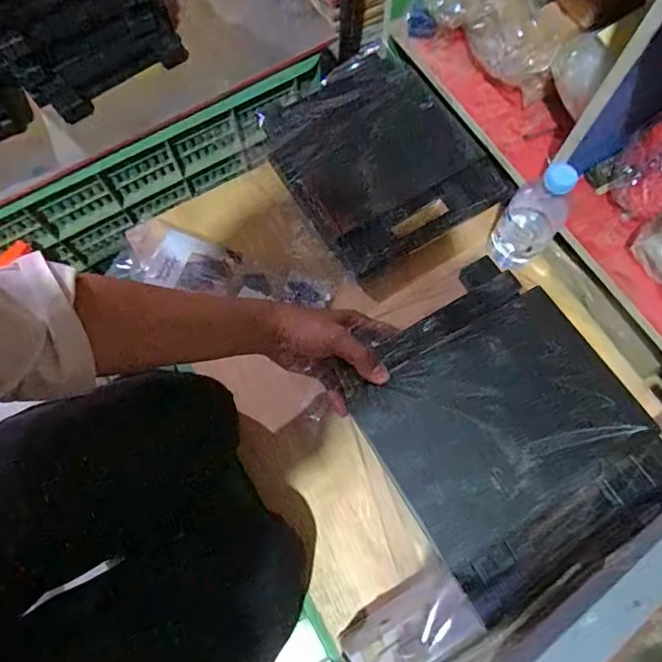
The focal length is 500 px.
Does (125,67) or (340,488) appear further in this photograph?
(125,67)

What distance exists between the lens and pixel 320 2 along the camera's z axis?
2.954ft

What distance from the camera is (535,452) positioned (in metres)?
0.418

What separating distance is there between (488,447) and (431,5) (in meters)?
0.495

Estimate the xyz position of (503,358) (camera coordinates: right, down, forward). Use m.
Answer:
(0.150, 0.024, 0.438)

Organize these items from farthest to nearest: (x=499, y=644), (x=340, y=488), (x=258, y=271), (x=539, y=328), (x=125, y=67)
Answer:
(x=125, y=67) > (x=258, y=271) > (x=340, y=488) > (x=539, y=328) > (x=499, y=644)

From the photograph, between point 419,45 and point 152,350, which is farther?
point 419,45

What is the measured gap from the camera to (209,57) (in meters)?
0.698

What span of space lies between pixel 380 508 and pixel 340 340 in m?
0.184

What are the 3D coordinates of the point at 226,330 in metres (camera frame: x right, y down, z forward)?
(-0.086, 0.000, 0.416)

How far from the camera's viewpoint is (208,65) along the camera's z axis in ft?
2.286

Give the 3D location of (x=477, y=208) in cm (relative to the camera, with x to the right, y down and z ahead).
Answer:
(16.6, -13.9, 57.2)

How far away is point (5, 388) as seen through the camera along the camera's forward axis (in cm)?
31.9

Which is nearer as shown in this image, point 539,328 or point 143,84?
point 539,328

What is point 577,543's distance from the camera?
15.30 inches

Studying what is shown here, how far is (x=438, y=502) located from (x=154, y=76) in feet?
2.057

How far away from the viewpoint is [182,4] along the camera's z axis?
70.3cm

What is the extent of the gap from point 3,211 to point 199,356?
1.297 feet

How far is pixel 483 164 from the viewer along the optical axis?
57.7cm

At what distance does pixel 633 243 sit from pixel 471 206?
0.557 feet

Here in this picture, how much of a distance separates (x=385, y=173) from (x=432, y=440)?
1.031 ft

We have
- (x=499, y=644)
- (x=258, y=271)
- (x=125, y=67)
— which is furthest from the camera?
(x=125, y=67)

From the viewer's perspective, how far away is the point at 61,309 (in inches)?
12.98
